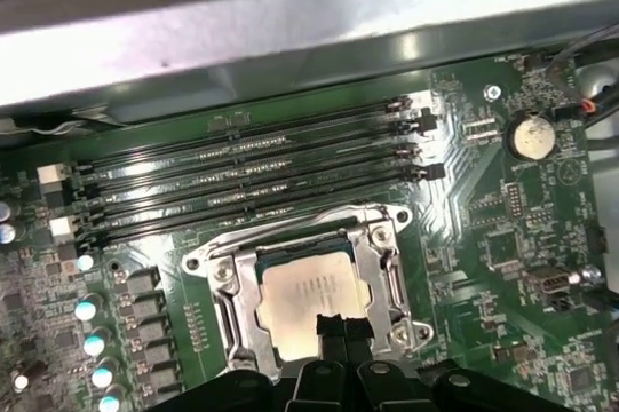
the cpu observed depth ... 0.196 m
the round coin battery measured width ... 0.023 m
